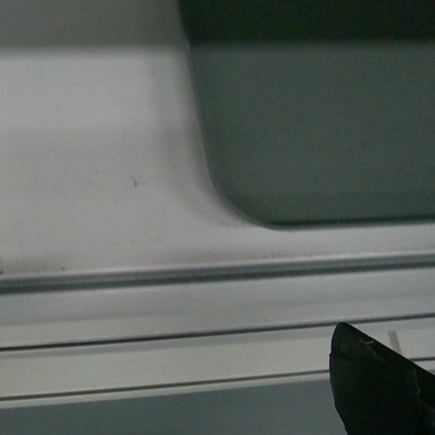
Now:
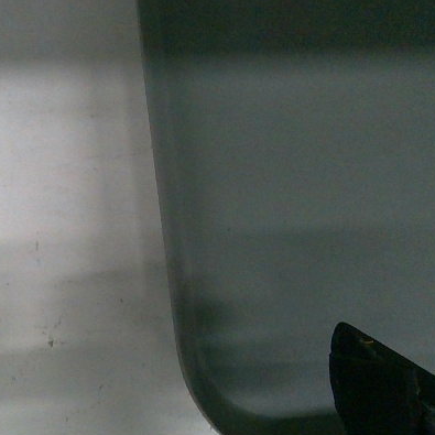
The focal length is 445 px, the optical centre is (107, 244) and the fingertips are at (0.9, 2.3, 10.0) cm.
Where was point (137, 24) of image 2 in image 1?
[179, 22]
